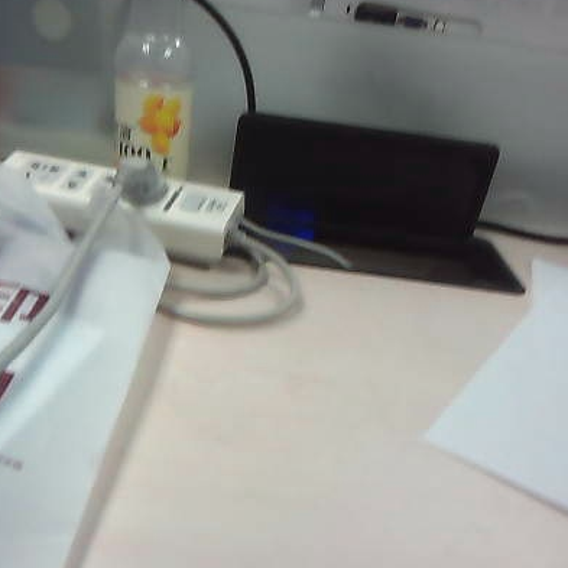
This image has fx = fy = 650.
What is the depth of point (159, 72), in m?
0.507
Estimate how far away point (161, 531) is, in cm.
28.3
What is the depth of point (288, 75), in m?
0.580
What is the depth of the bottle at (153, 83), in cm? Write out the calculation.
Physical size ≈ 5.9 cm
Edges: (116, 83), (191, 83)
Size in pixels = 191 - 116 = 75 px
Depth = focal length × physical size / size in pixels = 650 × 5.9 / 75 = 51.1 cm
